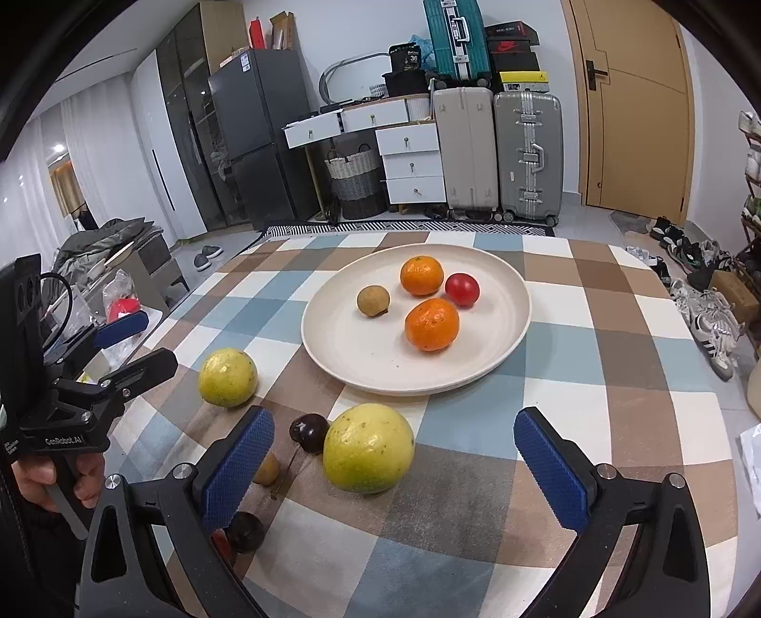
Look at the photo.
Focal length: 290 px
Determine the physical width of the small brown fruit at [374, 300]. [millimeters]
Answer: 32 millimeters
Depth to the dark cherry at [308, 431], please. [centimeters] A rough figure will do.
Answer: 17 centimeters
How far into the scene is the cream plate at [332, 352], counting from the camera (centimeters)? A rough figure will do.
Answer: 24 centimeters
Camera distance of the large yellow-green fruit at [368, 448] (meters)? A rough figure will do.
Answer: 0.13 meters
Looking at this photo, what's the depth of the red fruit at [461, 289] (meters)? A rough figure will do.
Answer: 0.24 meters
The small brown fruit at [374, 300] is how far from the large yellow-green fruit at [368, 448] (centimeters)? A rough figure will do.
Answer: 15 centimeters
